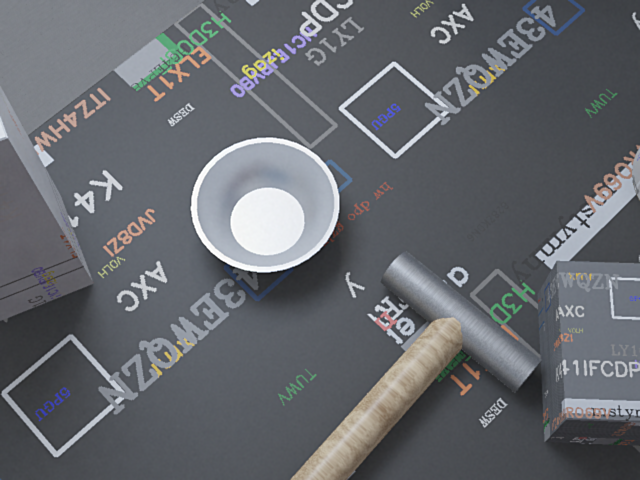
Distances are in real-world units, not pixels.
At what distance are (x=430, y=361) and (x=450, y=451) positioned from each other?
0.057 metres

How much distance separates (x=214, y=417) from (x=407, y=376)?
0.124m

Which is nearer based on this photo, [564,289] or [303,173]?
[564,289]

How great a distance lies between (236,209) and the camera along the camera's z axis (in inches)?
26.98

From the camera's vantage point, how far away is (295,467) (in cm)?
62.0

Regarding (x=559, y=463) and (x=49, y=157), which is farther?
(x=49, y=157)

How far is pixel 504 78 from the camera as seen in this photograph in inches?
28.75

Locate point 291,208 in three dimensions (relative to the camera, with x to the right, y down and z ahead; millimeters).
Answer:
(-19, -21, 685)

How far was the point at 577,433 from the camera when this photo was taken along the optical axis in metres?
0.600

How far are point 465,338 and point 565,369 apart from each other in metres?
0.071

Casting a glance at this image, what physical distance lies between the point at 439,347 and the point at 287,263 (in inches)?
4.28

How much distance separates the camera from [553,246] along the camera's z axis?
0.678 meters

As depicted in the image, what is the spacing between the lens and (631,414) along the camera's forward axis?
0.570 metres

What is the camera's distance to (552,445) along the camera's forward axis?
625mm

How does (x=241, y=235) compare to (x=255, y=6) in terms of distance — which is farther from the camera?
(x=255, y=6)

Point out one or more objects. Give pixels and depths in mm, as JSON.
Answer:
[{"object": "hammer", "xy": [419, 366], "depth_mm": 619}]

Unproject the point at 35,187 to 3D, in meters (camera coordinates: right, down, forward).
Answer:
(-0.151, -0.028, 0.535)

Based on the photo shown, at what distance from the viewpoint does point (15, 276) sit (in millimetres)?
613
